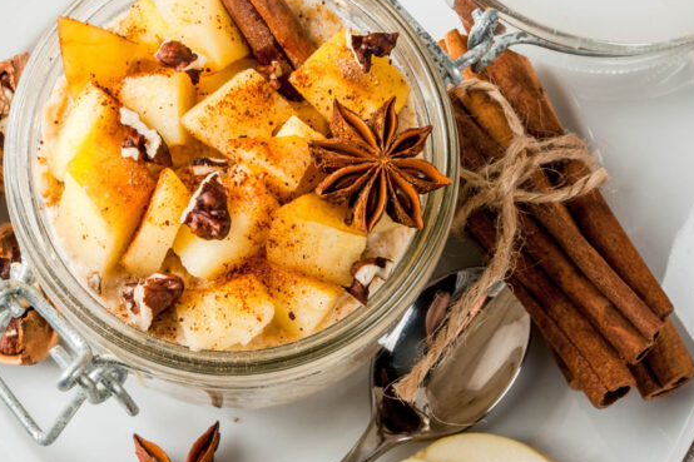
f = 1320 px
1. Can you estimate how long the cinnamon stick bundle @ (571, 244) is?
103 mm
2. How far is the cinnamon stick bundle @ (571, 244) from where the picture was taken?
305 mm
